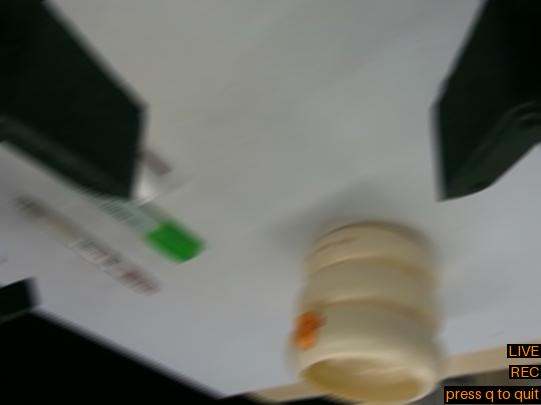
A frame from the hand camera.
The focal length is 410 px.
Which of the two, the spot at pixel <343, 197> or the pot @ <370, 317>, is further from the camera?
spot at pixel <343, 197>
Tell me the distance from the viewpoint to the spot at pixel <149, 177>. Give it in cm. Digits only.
28.6
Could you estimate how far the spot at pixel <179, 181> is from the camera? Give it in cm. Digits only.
30.7
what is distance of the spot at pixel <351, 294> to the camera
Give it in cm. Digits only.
25.3
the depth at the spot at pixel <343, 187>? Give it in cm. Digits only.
27.3
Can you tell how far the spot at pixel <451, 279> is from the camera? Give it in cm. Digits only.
32.1
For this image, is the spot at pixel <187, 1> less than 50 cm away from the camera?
yes
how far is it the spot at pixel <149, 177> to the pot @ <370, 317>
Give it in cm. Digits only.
17.0
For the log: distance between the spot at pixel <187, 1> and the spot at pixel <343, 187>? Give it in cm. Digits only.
14.3
